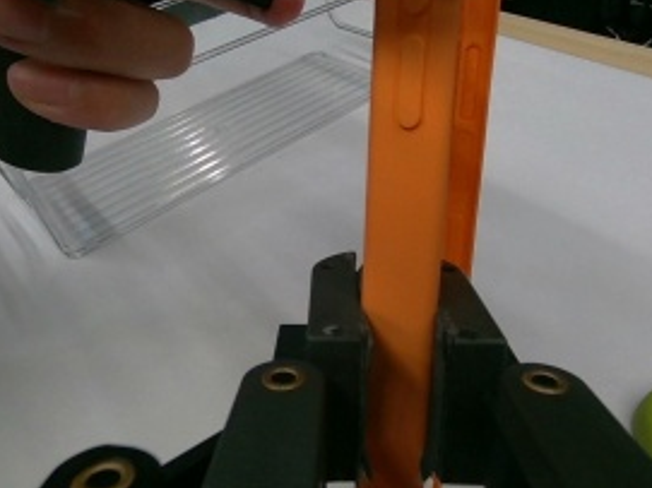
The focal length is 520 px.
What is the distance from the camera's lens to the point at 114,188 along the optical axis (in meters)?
0.317

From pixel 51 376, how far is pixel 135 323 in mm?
40

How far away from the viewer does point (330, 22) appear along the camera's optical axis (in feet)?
1.573

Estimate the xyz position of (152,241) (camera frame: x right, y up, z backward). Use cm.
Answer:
(-9.1, 0.1, -27.7)

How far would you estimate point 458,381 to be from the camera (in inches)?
2.85

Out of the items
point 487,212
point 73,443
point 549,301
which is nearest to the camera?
point 73,443

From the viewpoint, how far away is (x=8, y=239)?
0.291m

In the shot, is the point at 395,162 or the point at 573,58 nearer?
the point at 395,162

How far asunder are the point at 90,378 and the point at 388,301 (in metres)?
0.181

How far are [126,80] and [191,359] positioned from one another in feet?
0.395

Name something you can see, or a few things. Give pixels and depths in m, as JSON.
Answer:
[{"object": "orange phone case", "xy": [419, 186], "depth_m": 0.073}]

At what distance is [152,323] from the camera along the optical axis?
9.23 inches

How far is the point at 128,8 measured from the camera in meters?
0.130

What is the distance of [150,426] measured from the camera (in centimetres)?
19.7

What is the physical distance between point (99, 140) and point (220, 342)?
8.30 inches

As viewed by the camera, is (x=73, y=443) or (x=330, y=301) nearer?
(x=330, y=301)

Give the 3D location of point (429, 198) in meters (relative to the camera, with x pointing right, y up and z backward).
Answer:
(0.015, 0.006, -0.074)

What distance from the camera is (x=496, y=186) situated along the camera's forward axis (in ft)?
0.926
